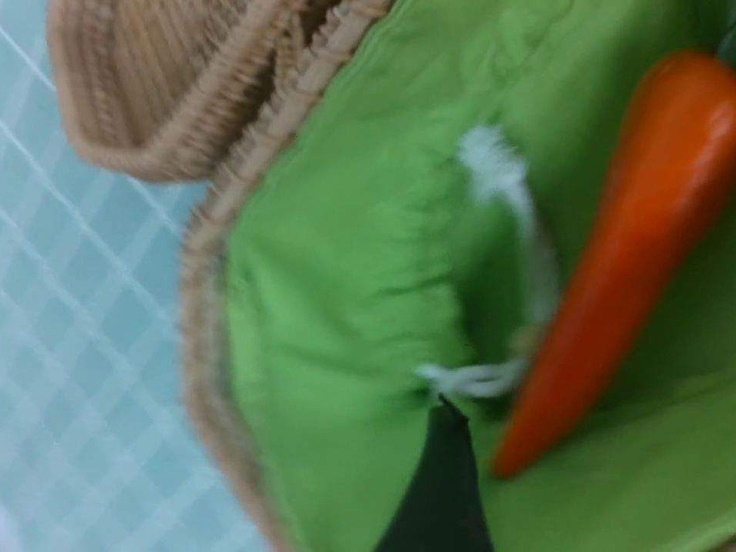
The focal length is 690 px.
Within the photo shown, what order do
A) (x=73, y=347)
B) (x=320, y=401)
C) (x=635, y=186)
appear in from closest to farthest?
1. (x=635, y=186)
2. (x=320, y=401)
3. (x=73, y=347)

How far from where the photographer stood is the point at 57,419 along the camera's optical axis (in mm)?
446

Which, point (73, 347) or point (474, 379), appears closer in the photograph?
point (474, 379)

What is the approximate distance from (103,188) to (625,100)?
30.5 cm

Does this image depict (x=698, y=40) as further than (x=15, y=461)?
No

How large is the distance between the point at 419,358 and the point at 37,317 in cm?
33.2

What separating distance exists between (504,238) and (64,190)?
311 mm

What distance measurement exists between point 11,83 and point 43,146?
0.04 m

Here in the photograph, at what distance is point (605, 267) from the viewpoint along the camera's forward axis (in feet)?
0.51

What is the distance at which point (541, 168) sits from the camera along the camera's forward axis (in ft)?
0.59

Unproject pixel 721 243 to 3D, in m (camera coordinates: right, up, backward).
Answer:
(0.081, 0.007, -0.157)

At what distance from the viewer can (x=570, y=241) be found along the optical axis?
0.596 feet

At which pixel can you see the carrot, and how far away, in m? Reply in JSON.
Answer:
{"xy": [628, 253], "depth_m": 0.153}

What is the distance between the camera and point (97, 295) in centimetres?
41.0

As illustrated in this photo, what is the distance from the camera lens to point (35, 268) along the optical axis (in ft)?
1.43

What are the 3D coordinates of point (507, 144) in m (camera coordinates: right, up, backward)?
(0.036, 0.034, -0.180)

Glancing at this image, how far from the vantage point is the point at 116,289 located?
401 millimetres

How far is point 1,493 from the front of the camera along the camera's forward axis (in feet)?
1.59
